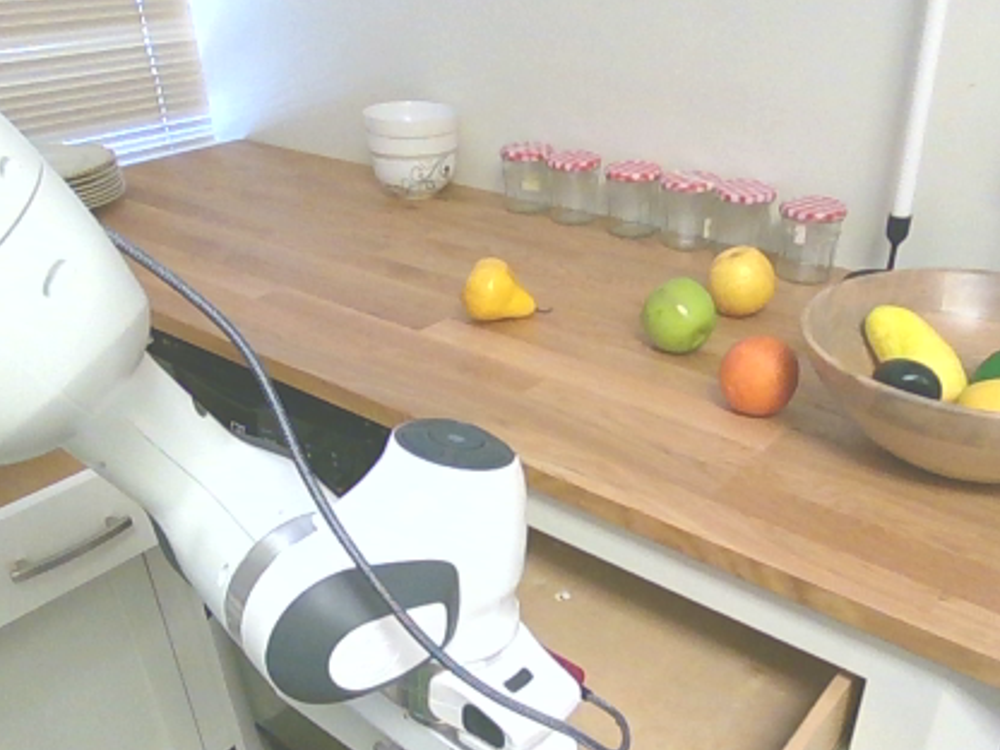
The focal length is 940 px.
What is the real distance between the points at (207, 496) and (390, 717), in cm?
22.1
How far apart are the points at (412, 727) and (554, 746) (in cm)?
11.9
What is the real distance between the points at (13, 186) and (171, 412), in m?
0.20
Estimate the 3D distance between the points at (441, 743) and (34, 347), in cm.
39.6
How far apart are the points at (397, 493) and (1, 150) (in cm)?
24.5
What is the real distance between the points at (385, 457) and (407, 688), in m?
0.15
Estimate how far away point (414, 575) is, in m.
0.48
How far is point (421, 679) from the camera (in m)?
0.56
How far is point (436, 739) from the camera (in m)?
0.62
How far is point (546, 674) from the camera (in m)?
0.57
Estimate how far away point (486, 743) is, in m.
0.56
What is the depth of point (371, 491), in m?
0.49
